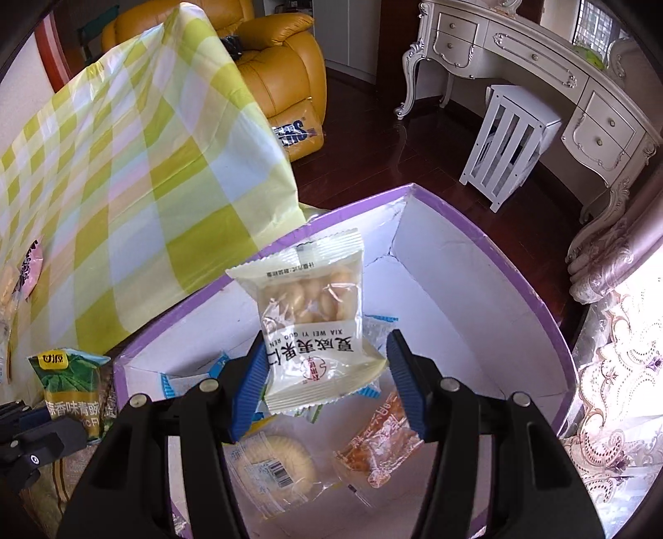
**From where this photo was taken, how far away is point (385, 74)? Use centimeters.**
about 118.8 centimeters

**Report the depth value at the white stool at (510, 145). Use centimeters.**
about 68.4 centimeters

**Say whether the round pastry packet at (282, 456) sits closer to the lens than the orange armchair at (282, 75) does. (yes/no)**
yes

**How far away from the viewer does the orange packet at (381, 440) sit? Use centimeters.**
about 17.7 centimeters

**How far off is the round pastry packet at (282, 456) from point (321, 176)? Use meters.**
about 1.032 meters

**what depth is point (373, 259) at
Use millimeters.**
about 300 millimeters

